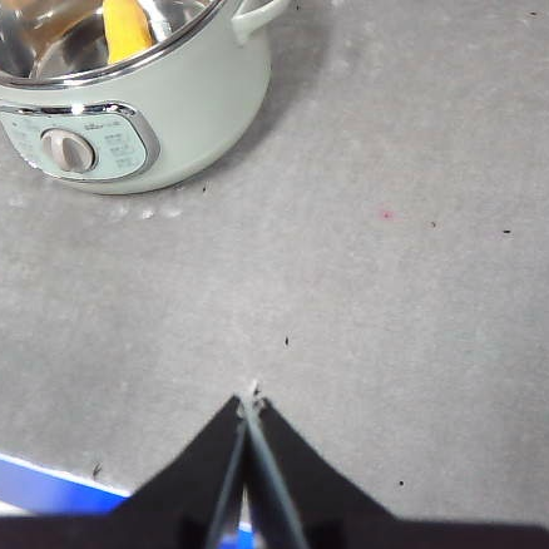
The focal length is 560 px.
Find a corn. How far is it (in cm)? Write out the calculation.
Pixel: (129, 25)
Edge pixels: (104, 32), (149, 27)
Span in the image = sqrt((149 - 104)^2 + (32 - 27)^2) = 45 px
Physical span ≈ 3.9 cm
Depth = focal length * physical span / span in the image = 560 * 3.9 / 45 = 48.5 cm
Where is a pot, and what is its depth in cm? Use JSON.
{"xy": [113, 94], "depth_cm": 38.5}
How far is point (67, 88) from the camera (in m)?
0.381
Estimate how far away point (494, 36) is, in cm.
51.2
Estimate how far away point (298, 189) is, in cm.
47.3
